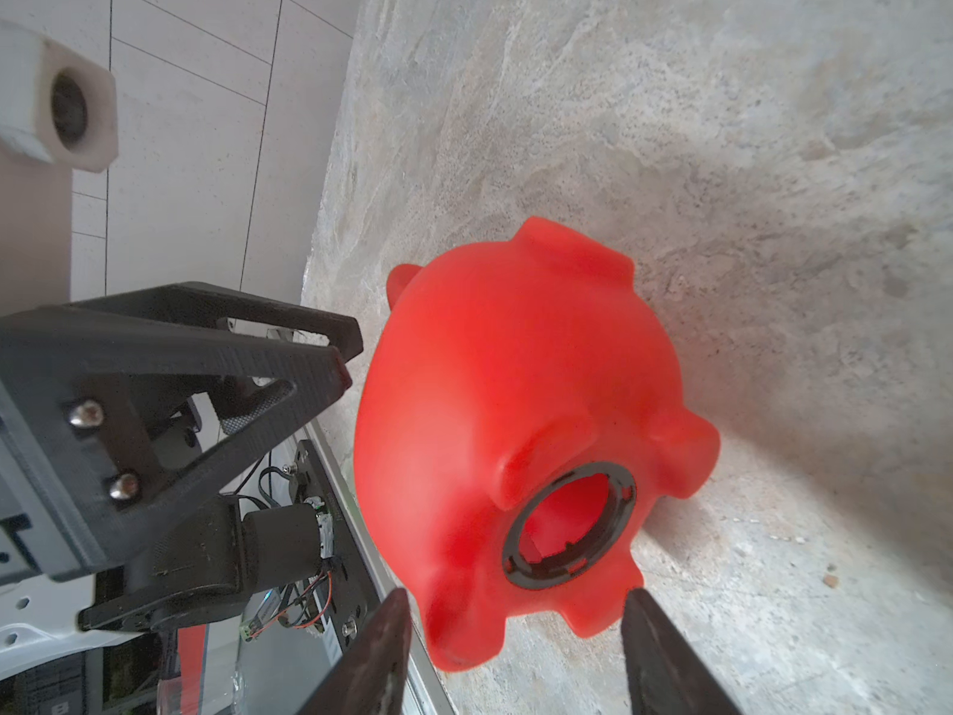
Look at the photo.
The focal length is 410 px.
Q: displacement to the red piggy bank, fingertip origin, gripper axes
Use a full sentence.
A: In the tool frame, the red piggy bank is offset from the fingertips by 0.002 metres to the right, 0.043 metres up and 0.003 metres forward.
